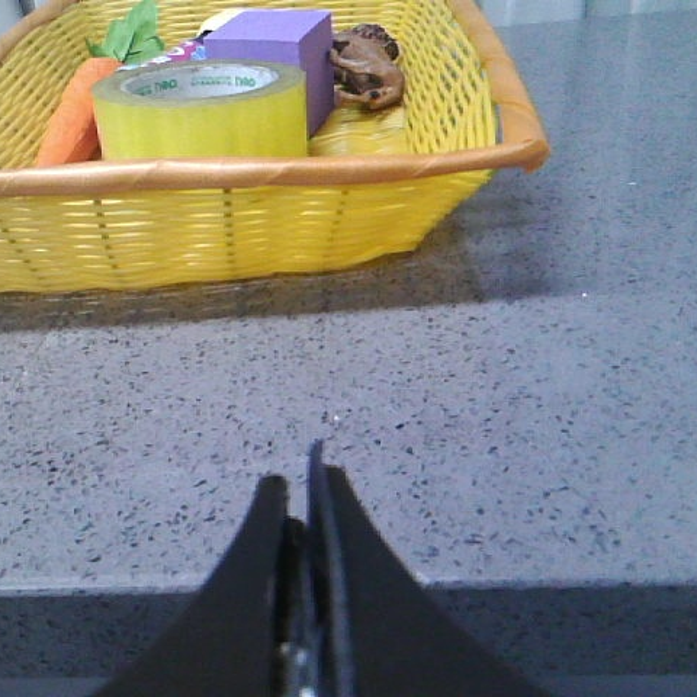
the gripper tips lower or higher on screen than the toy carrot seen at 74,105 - Lower.
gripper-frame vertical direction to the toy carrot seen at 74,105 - Up.
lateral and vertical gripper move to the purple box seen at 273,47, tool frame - 1.5 centimetres left / 7.9 centimetres up.
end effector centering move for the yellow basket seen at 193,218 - 4.1 centimetres left / 1.6 centimetres up.
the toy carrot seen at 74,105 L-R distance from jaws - 13.6 centimetres left.
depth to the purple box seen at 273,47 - 41.0 centimetres.
